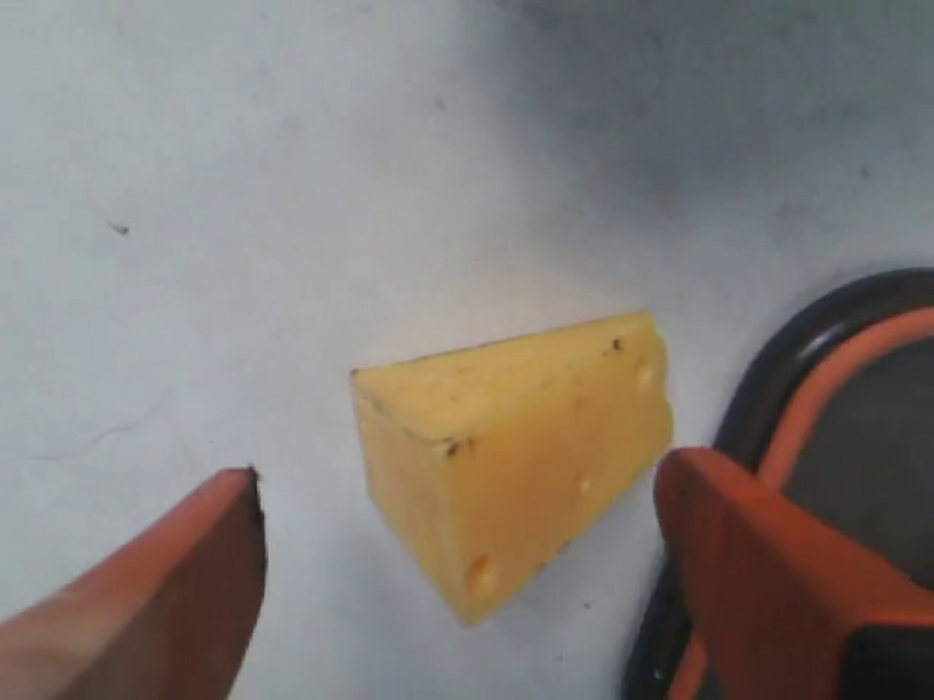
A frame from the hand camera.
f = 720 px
Tip to tip, the cheese measures about 6.7 centimeters.
For the cheese, the width is 4.6 centimeters.
Measured from the camera, the cheese is 11.9 centimeters away.
